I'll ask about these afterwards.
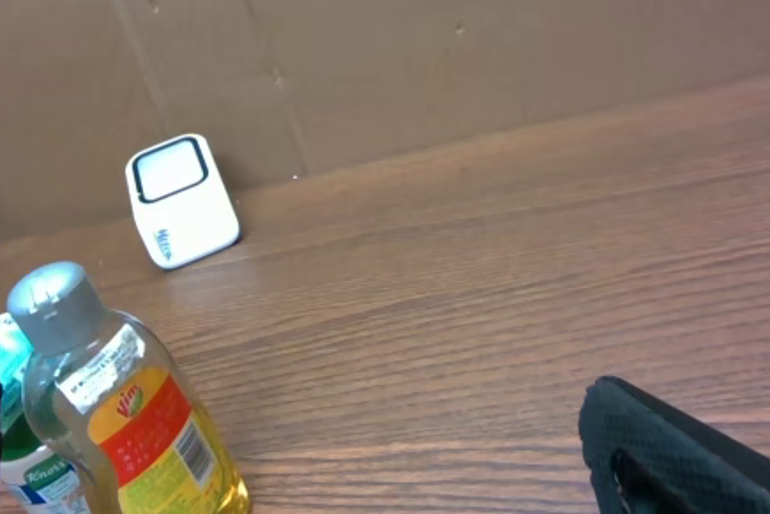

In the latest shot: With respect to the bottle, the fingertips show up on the right side of the frame.
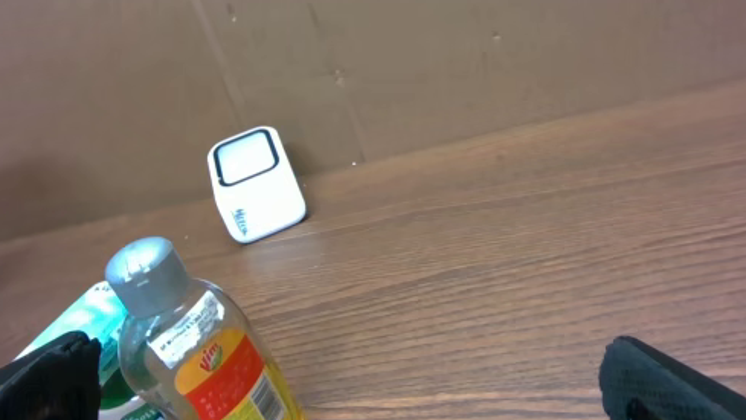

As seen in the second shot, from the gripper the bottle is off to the left.
